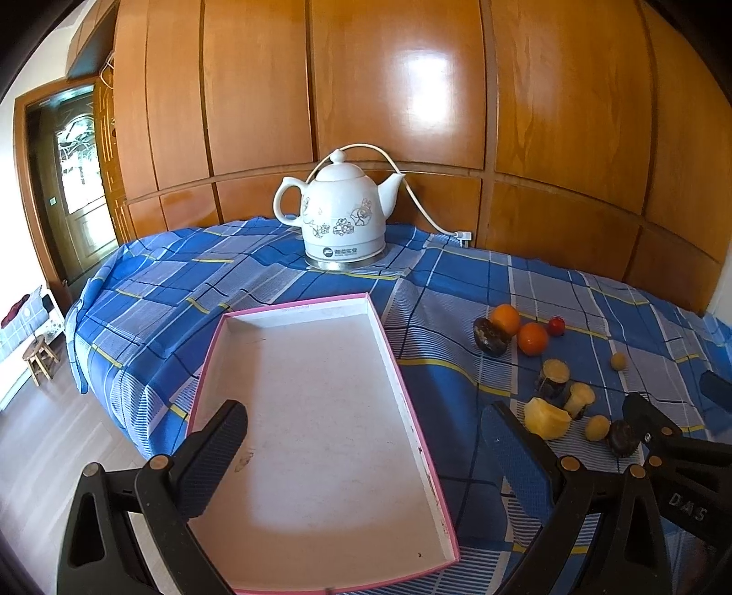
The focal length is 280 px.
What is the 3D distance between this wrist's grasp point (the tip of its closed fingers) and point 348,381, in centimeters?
14.2

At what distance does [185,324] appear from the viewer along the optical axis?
0.357 m

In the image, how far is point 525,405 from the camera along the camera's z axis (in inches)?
9.32

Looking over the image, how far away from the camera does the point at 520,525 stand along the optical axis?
0.142m

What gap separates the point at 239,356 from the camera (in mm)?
303

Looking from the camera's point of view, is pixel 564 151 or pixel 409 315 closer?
pixel 409 315

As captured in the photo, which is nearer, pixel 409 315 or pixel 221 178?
pixel 409 315

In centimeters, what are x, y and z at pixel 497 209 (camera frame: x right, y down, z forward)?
(27.5, -22.6, 50.0)

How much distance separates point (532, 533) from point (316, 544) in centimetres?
15.9

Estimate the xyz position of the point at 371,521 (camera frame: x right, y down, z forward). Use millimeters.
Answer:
(5, 142, 161)

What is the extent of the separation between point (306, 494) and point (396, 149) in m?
0.593

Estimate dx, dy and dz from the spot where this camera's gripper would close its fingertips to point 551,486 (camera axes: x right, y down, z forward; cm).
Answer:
(5.2, 1.1, -7.7)

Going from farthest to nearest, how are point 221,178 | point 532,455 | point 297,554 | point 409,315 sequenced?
point 221,178, point 409,315, point 297,554, point 532,455

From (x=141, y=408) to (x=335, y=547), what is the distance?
25.1 cm

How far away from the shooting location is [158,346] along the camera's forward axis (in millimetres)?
313

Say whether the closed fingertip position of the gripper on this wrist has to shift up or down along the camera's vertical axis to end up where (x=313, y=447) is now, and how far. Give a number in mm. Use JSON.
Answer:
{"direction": "down", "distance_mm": 71}

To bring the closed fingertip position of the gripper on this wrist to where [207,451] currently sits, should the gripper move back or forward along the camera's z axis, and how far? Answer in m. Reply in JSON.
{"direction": "back", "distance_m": 0.058}

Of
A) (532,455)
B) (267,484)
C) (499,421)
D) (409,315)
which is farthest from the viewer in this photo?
(409,315)

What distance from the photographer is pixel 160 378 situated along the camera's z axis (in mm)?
249

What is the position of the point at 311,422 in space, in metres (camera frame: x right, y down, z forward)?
(-0.045, 0.090, 0.232)

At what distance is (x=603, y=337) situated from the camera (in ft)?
1.003

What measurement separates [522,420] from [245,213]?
827mm

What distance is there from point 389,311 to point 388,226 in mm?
319

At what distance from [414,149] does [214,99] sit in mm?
603

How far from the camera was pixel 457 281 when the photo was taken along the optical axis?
42.0 centimetres

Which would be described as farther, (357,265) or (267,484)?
(357,265)

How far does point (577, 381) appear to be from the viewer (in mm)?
254
